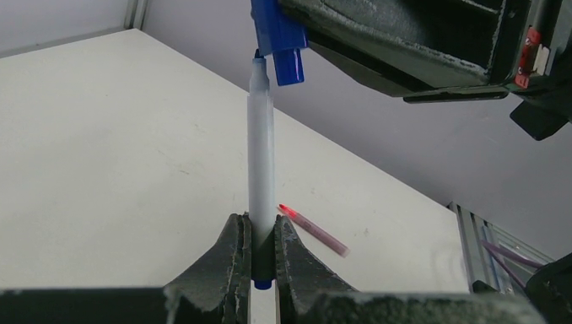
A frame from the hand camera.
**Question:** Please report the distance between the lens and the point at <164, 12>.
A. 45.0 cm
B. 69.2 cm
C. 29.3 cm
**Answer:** B

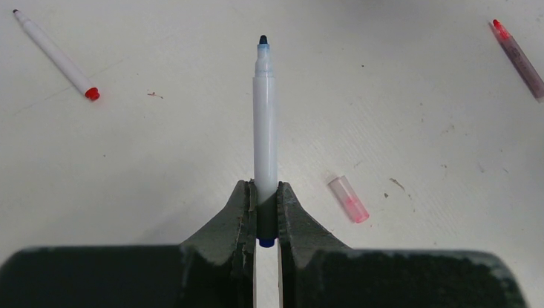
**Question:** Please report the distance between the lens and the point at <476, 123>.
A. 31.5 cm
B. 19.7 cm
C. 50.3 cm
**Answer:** A

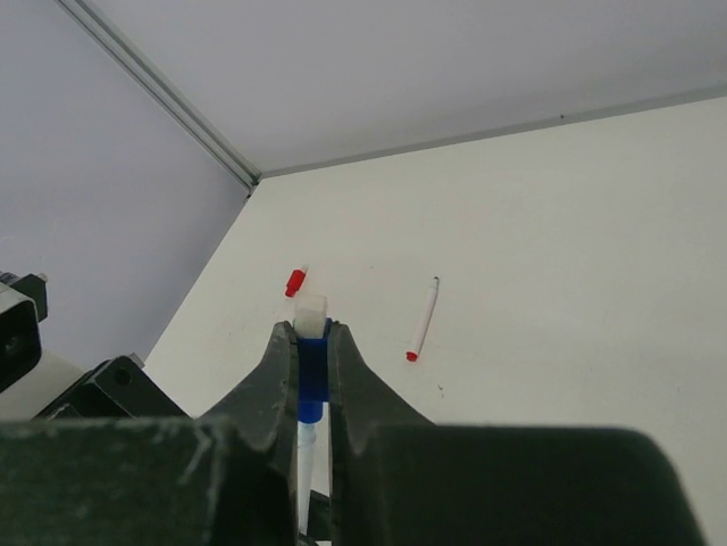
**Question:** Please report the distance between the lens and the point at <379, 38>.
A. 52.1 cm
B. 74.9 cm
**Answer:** A

